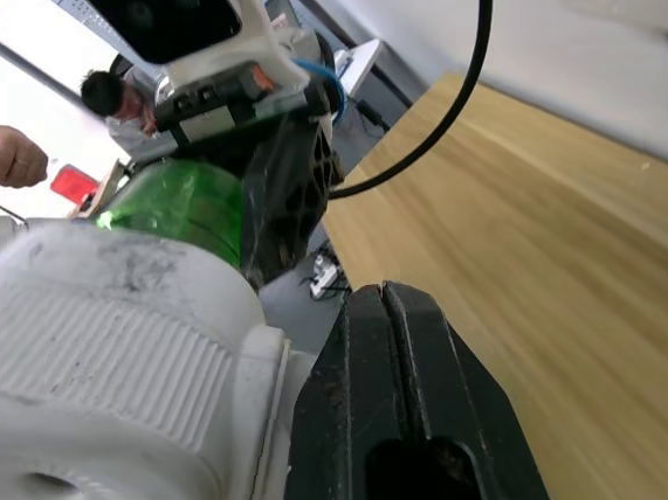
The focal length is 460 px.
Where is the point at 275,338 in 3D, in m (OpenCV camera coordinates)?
(-0.012, 0.018, 0.091)

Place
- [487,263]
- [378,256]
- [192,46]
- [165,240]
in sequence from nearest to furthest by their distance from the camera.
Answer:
[165,240] → [192,46] → [487,263] → [378,256]

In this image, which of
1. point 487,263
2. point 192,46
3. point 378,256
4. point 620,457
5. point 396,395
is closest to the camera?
point 396,395

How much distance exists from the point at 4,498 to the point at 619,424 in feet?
1.00

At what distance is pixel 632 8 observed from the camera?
7.70 inches

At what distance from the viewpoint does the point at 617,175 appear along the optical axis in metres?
0.36

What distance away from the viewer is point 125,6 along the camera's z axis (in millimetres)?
140

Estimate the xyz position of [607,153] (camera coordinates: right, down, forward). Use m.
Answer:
(0.229, -0.080, 0.374)

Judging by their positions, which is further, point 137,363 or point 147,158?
point 147,158

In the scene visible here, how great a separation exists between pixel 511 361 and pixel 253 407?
0.30 metres

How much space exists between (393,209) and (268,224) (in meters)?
0.43

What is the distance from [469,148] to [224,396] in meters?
0.49

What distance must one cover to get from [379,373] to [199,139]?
0.12 meters

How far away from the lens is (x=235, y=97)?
0.506 ft

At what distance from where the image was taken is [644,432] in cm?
25.8

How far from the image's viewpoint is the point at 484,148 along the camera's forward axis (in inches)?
19.39

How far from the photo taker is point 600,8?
214 mm

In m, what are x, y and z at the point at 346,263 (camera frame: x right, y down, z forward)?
(0.016, 0.018, 0.569)

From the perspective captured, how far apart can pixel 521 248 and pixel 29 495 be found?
1.242 feet

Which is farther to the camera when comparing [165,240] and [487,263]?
[487,263]

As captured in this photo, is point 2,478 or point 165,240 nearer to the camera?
point 2,478

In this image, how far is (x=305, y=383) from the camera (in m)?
0.07

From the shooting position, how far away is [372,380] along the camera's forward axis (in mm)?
63
